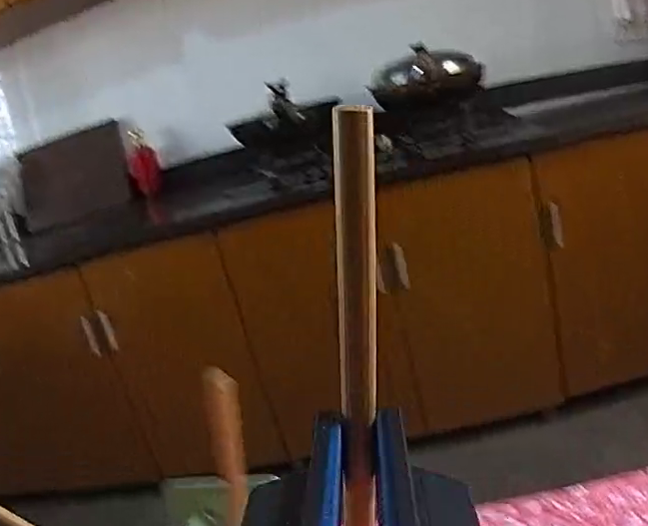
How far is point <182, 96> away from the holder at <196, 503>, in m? 1.71m
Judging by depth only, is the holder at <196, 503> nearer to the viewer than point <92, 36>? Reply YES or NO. YES
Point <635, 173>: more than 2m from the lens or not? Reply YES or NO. NO
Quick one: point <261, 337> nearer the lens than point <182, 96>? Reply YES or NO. YES
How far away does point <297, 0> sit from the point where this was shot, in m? 1.76m
